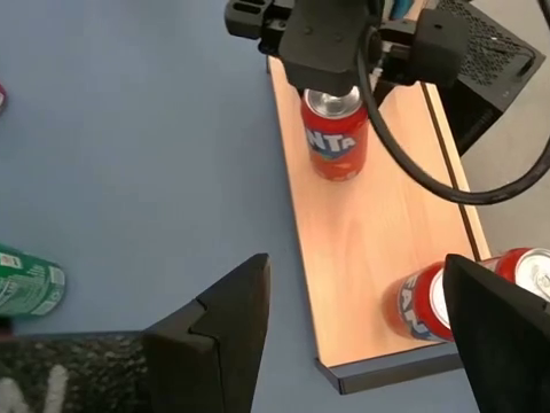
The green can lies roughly 0.360 metres from the fingertips.
